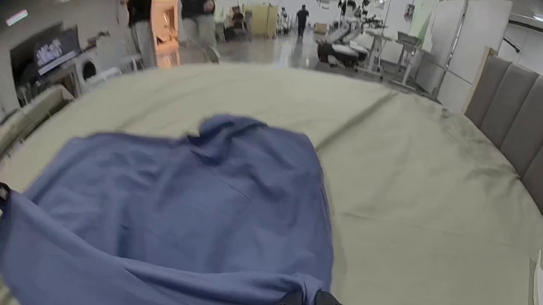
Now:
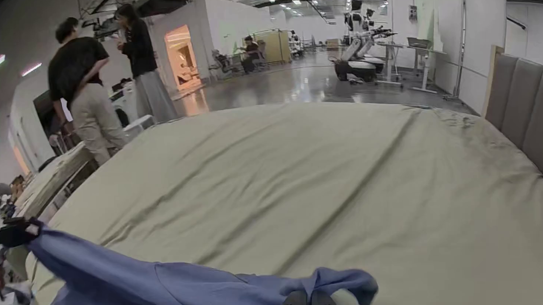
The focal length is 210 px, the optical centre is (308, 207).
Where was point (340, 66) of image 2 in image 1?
[323, 47]
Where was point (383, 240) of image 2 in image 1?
[342, 207]
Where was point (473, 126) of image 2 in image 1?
[452, 118]
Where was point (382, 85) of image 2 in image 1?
[362, 73]
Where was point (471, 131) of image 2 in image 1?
[450, 121]
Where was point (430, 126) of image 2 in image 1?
[407, 106]
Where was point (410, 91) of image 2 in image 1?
[389, 83]
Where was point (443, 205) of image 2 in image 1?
[418, 181]
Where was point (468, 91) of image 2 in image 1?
[448, 94]
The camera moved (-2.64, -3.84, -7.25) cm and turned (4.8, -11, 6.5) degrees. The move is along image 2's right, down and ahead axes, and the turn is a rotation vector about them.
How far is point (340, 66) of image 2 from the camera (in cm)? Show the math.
Same point in image 1: (323, 47)
Lens distortion: too large to triangulate
Depth ≈ 316.9 cm
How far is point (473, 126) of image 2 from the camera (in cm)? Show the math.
Same point in image 1: (452, 118)
Lens distortion: too large to triangulate
Depth ≈ 64.2 cm
